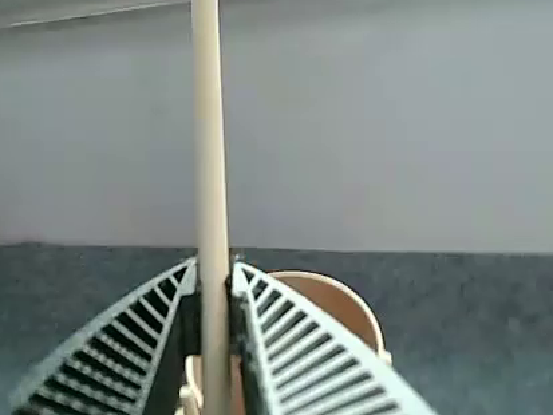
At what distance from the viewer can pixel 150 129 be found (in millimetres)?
494

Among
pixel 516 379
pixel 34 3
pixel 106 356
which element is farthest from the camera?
pixel 34 3

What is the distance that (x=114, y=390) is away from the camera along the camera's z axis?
9.3 centimetres

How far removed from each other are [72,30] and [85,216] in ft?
0.649

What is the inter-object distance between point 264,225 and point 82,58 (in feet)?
0.692

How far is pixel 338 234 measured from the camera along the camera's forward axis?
535mm

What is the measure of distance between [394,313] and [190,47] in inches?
9.58

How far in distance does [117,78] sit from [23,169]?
6.02 inches

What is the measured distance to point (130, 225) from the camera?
0.574 metres

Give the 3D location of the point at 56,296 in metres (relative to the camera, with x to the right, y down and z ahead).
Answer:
(-0.193, 0.078, 0.524)

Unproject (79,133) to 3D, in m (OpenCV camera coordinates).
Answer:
(-0.170, -0.064, 0.510)

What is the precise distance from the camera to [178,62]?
0.448 metres

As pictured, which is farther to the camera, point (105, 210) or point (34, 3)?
point (105, 210)

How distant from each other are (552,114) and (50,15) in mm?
365

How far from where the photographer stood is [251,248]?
54.2 centimetres

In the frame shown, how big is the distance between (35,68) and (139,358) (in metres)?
0.431

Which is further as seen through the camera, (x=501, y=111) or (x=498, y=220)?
(x=498, y=220)

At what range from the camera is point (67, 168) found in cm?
53.9

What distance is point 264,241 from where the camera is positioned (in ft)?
1.823

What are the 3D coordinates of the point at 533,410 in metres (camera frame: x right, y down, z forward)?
(0.151, 0.120, 0.376)

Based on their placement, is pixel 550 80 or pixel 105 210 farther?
pixel 105 210

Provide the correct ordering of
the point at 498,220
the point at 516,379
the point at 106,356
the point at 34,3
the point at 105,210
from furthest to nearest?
the point at 105,210 → the point at 498,220 → the point at 34,3 → the point at 516,379 → the point at 106,356

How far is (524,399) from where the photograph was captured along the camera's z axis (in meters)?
0.382
